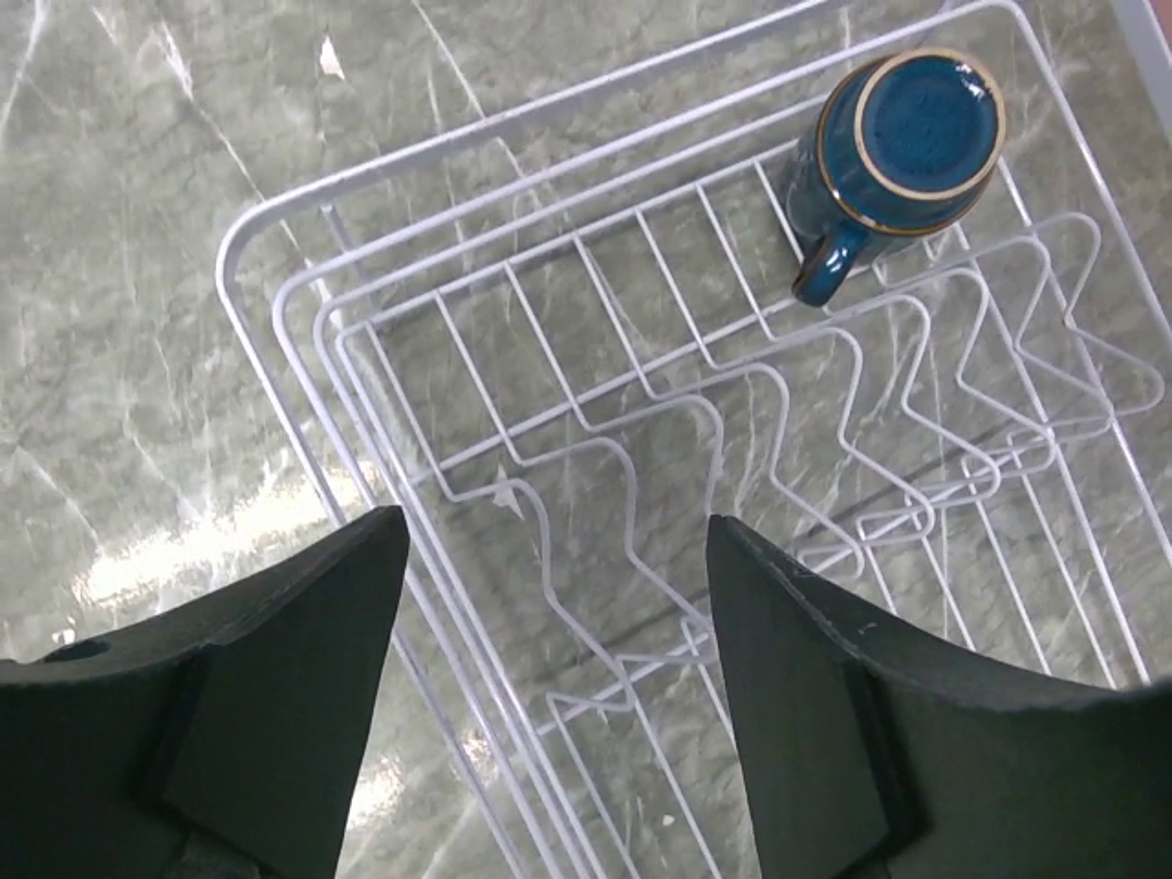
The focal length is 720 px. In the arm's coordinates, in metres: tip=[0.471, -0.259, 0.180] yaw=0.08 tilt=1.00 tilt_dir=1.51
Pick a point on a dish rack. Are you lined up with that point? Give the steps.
Dish rack: at (563, 361)
Going straight down, the gripper lands at: (495, 521)
Gap right in the image ≈ 0.028 m
Gap up in the image ≈ 0.070 m
Image right, in the arm's axes = (cos(yaw), sin(yaw)) = (cos(0.08), sin(0.08)) = (0.997, 0.080)
Image up, in the arm's axes = (-sin(yaw), cos(yaw)) = (-0.080, 0.997)
Move = gap right * image right + gap up * image up = 0.028 * (0.997, 0.080) + 0.070 * (-0.080, 0.997) = (0.022, 0.072) m
Target = tip + move = (0.471, -0.259) + (0.022, 0.072) = (0.493, -0.187) m
Length of the move = sqrt(0.022^2 + 0.072^2) = 0.075 m
Lined up (within 0.02 m)? 0.075 >= 0.02, so no
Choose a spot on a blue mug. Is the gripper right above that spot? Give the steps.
Blue mug: at (901, 151)
Going straight down, the gripper lands at: (495, 521)
Gap right in the image ≈ 0.123 m
Gap up in the image ≈ 0.126 m
Image right, in the arm's axes = (cos(yaw), sin(yaw)) = (cos(0.08), sin(0.08)) = (0.997, 0.080)
Image up, in the arm's axes = (-sin(yaw), cos(yaw)) = (-0.080, 0.997)
Move = gap right * image right + gap up * image up = 0.123 * (0.997, 0.080) + 0.126 * (-0.080, 0.997) = (0.113, 0.135) m
Target = tip + move = (0.471, -0.259) + (0.113, 0.135) = (0.584, -0.124) m
Length of the move = sqrt(0.113^2 + 0.135^2) = 0.176 m
Lined up (within 0.02 m)? 0.176 >= 0.02, so no
